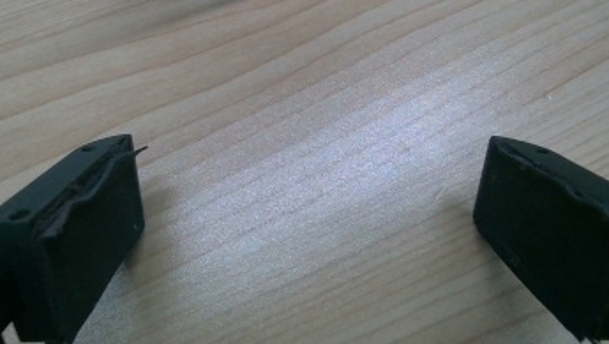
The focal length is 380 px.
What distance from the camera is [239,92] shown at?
0.379 ft

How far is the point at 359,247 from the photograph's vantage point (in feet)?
0.33

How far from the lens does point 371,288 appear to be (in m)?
0.10

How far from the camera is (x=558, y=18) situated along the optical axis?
0.13 meters

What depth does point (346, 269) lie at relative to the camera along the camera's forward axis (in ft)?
0.33

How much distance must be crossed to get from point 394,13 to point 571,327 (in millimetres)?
104

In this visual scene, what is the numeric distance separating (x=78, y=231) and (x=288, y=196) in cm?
5.4

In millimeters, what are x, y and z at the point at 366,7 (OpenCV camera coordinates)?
(21, -56, 131)

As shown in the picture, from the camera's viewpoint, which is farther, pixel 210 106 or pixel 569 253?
pixel 210 106

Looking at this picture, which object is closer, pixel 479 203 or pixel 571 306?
pixel 571 306

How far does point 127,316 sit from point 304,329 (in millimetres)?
43

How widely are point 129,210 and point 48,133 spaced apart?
0.05m

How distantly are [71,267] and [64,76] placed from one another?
79mm

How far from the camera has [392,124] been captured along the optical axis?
0.12 meters

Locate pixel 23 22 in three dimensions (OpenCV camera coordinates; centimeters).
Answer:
(-9.4, -5.0, 12.1)

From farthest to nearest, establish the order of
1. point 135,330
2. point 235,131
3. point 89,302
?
point 235,131 > point 135,330 > point 89,302

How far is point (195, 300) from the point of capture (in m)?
0.09

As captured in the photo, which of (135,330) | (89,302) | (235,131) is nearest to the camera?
(89,302)

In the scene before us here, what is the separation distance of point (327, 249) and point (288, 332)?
0.02 meters

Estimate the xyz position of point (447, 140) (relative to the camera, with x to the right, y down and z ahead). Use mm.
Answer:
(42, -9, 114)

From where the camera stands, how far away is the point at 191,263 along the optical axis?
0.10m

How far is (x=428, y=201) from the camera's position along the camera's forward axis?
107mm

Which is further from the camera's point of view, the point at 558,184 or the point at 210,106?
the point at 210,106
